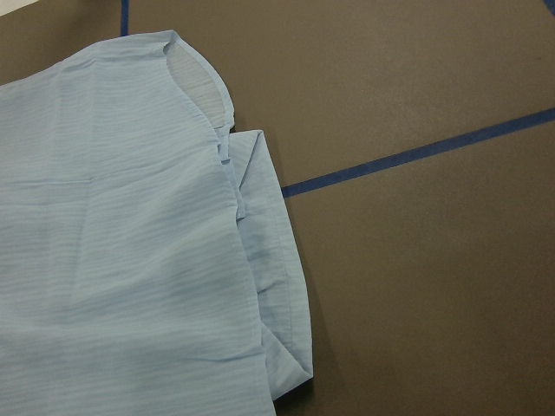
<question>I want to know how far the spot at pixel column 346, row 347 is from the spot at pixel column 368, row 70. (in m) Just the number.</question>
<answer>0.232</answer>
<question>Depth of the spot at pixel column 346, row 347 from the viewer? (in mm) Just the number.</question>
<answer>259</answer>
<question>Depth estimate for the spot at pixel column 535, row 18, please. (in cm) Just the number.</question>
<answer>33.0</answer>
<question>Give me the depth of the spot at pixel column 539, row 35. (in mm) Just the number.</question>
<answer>321</answer>
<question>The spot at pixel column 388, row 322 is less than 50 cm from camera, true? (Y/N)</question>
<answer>Y</answer>
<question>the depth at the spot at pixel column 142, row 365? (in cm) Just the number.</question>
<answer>28.4</answer>
